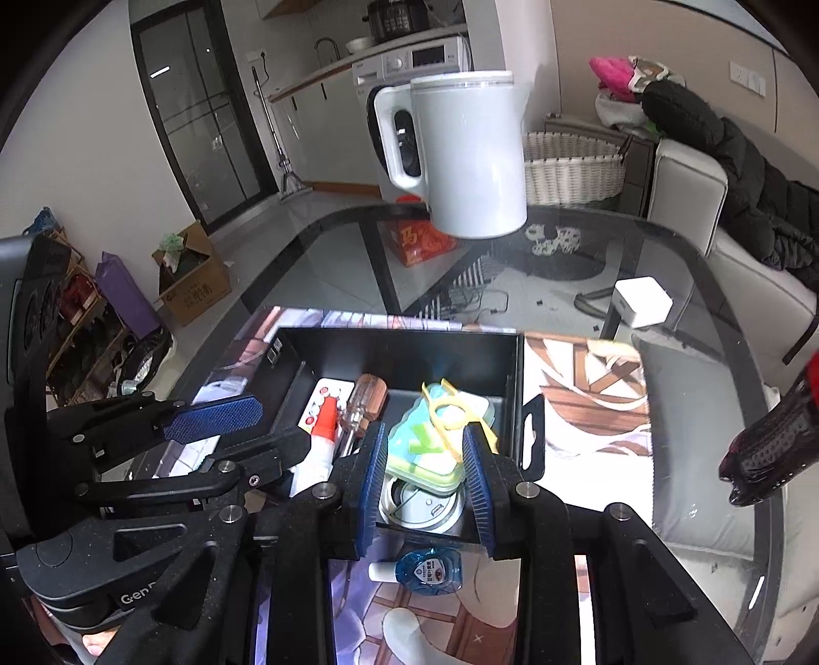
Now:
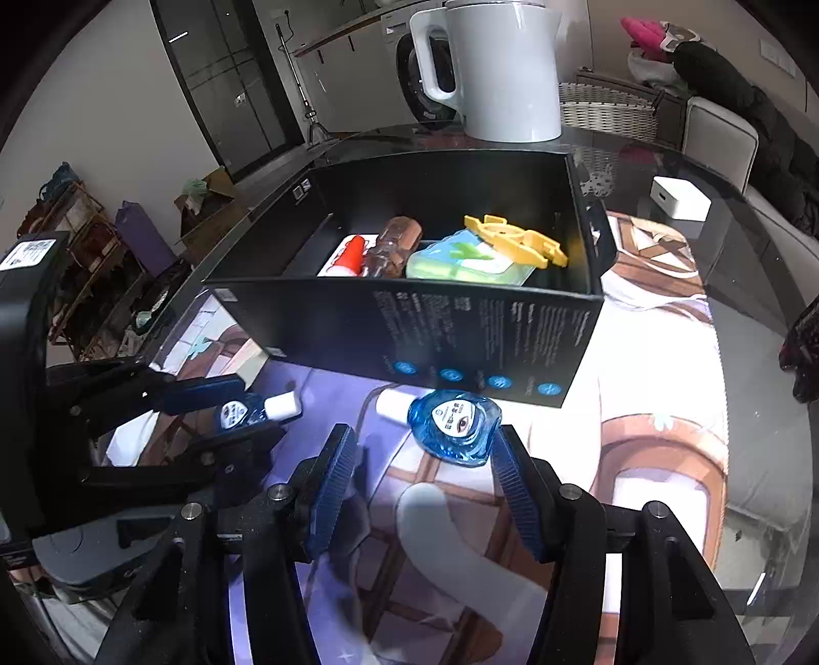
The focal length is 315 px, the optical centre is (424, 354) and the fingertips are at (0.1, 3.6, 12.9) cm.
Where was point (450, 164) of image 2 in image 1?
[408, 339]
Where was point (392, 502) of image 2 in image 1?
[379, 619]
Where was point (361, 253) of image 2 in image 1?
[335, 419]
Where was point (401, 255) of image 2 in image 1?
[369, 419]
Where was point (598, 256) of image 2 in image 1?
[531, 460]
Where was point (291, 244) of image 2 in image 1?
[273, 396]
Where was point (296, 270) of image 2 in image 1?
[281, 424]
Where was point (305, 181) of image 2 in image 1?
[277, 341]
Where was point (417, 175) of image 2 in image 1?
[378, 344]
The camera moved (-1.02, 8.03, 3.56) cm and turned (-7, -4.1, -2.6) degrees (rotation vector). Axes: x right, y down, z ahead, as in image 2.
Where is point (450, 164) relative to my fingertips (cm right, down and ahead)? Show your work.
Same point in image 1: (408, 339)
Lens distortion: too large to triangulate
Depth ≈ 16.4 cm
Right of the camera ≈ 1.6 cm
Down from the camera ≈ -11.4 cm
From the fingertips = (right, down, depth) - fingertips = (1.6, -11.4, 16.4) - (0.1, 3.6, 12.9) = (1.5, -15.0, 3.5) cm
Between the fingers? no
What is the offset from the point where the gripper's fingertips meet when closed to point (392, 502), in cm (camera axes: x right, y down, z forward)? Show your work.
Same point in image 1: (379, 619)
Lens distortion: too large to triangulate
Depth ≈ 12.8 cm
Right of the camera ≈ -1.4 cm
Down from the camera ≈ 6.5 cm
From the fingertips = (right, down, depth) - fingertips = (-1.4, 6.5, 12.8) - (0.1, 3.6, 12.9) = (-1.5, 2.9, -0.1) cm
Between the fingers? no
